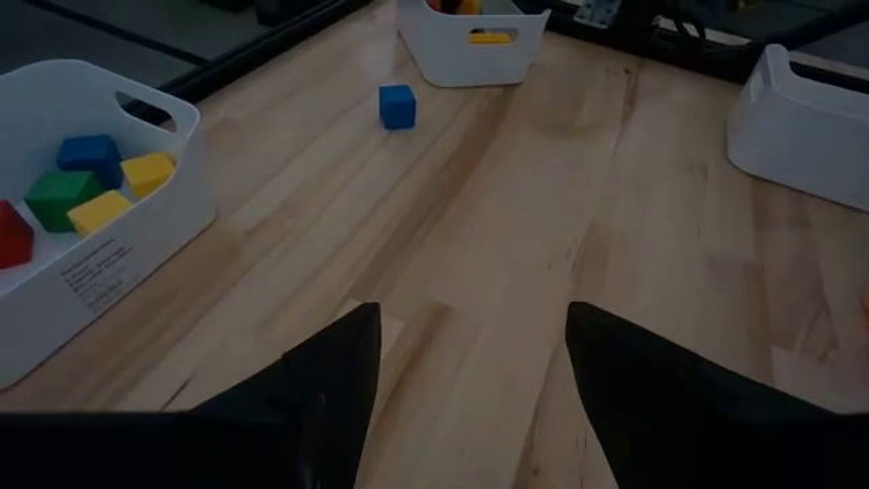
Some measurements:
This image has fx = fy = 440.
Q: A stop to keep the yellow-orange block at [101, 209] from being dragged toward the gripper should go on which side of the yellow-orange block at [101, 209], right or left, in the camera's view?
A: left
B: right
A: B
Q: Starting from the middle of the photo, should the arm slide right or left to touch the white bin at [59, 94]?
A: left
B: right
A: A
Q: Is it false that the green block at [64, 189] sits right of the photo's centre?
A: yes
B: no
A: A
